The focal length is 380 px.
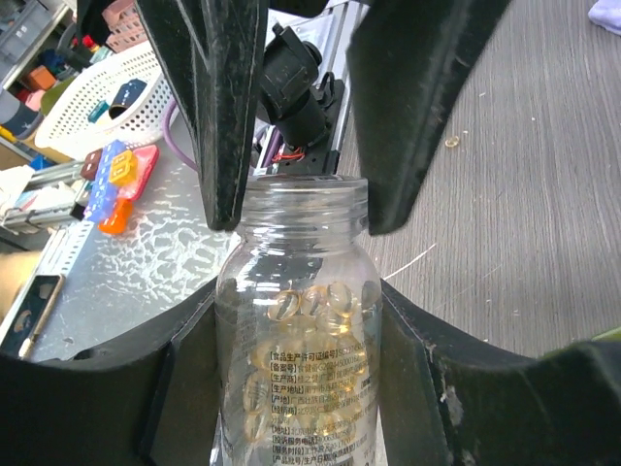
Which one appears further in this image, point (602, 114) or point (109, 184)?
point (109, 184)

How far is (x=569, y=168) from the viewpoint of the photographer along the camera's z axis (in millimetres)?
348

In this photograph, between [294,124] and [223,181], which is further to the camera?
[294,124]

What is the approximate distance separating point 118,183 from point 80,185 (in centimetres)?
17.4

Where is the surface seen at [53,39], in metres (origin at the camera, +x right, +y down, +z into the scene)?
(-2.307, -1.816, 3.460)

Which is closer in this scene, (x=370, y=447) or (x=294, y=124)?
(x=370, y=447)

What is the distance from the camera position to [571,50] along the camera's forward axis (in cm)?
40.9

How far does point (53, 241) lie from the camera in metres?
0.718

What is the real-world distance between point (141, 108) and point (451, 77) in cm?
65.8

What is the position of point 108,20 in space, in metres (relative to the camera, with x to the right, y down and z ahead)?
(-0.386, -0.423, 0.738)

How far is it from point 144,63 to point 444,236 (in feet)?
2.395

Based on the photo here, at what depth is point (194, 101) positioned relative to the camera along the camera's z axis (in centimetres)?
10.1

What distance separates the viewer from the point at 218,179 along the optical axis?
85 mm

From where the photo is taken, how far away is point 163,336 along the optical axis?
3.36 inches

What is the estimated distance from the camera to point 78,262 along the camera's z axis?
64.3cm

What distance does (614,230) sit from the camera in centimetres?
30.7

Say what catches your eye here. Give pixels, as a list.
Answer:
- clear glass pill bottle (301,369)

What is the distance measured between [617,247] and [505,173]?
0.377 feet
